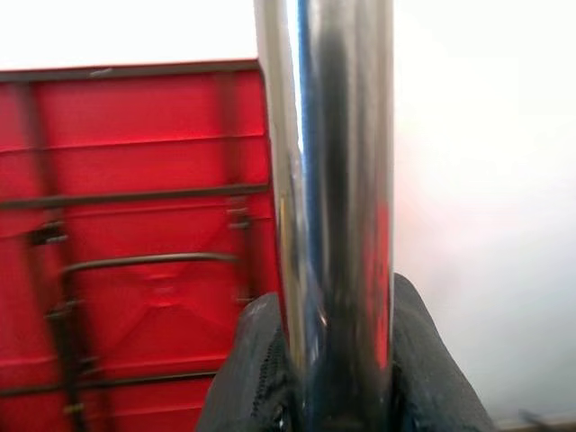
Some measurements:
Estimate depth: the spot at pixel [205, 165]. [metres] About 0.671 m.
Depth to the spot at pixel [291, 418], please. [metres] About 0.061 m.
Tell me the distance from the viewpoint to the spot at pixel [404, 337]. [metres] About 0.064 m.
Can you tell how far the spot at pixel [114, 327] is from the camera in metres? About 0.762 m.
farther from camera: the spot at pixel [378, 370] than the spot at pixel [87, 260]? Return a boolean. False
